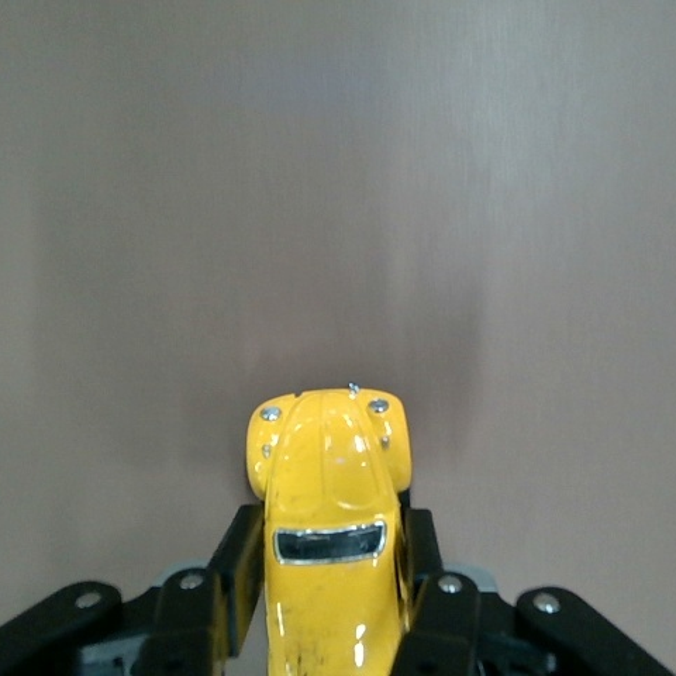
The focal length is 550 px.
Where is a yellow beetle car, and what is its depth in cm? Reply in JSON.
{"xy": [328, 454], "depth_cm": 14.7}
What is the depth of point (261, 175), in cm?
16.9
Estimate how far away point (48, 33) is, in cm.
16.7
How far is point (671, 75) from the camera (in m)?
0.171
